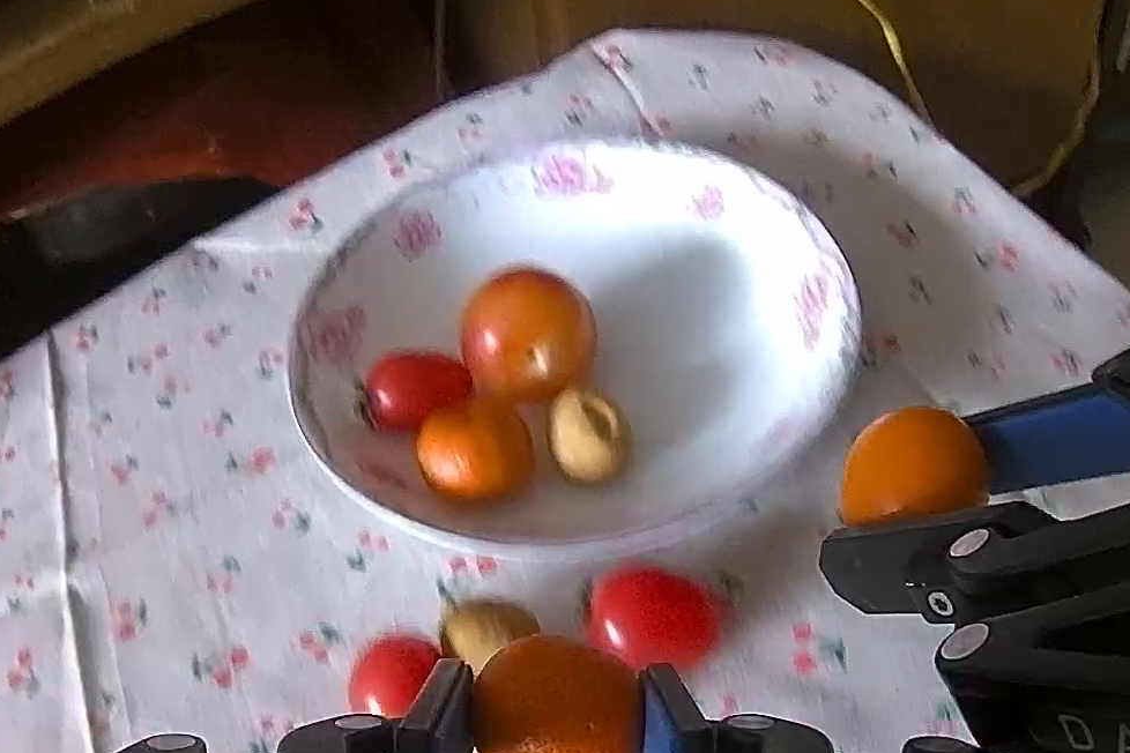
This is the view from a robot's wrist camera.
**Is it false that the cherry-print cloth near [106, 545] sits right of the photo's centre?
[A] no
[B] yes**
[B]

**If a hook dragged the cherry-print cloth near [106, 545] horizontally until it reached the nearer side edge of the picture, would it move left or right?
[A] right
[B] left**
[B]

